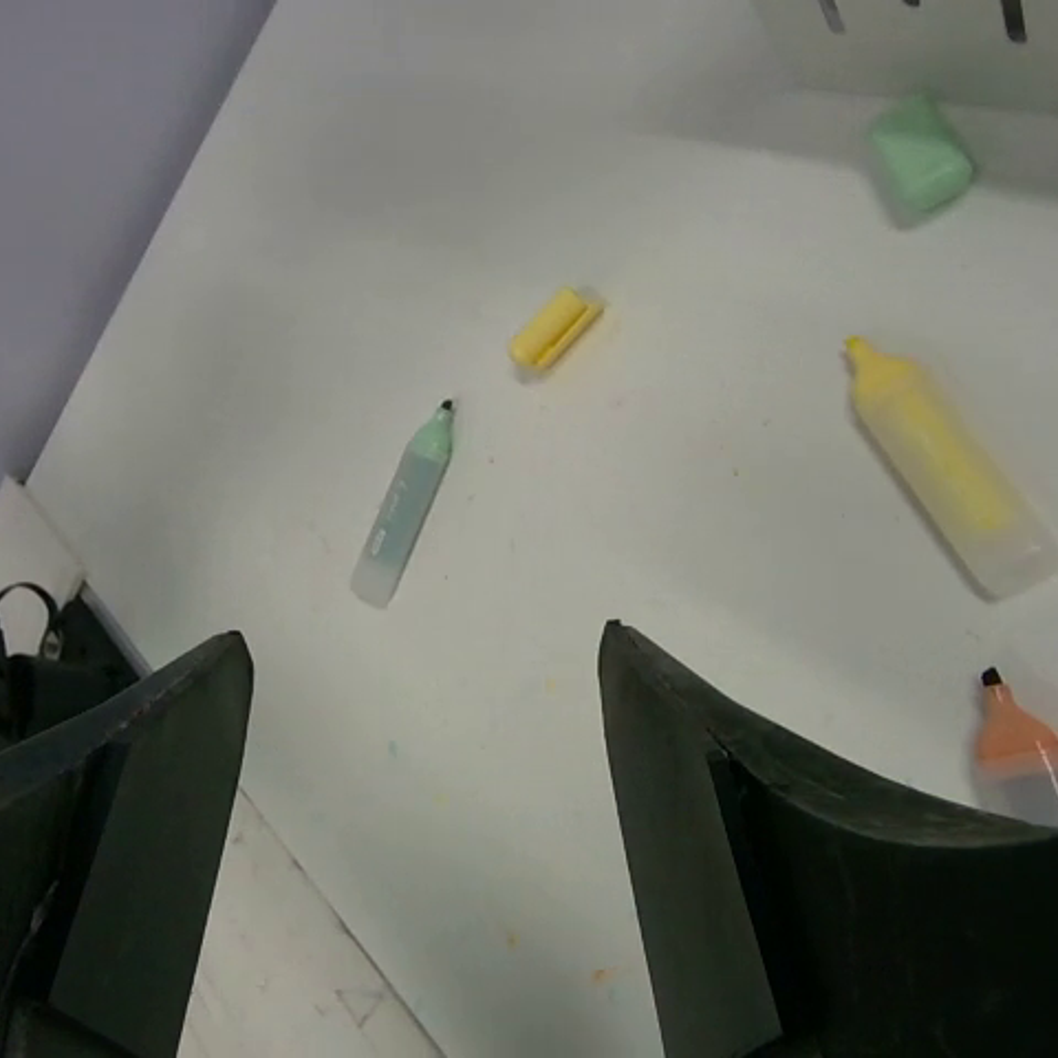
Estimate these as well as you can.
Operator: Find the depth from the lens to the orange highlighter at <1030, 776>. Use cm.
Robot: 23.8 centimetres
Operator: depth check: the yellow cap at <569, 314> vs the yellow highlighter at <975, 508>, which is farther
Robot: the yellow cap
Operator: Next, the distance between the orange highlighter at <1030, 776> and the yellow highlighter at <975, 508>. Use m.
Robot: 0.080 metres
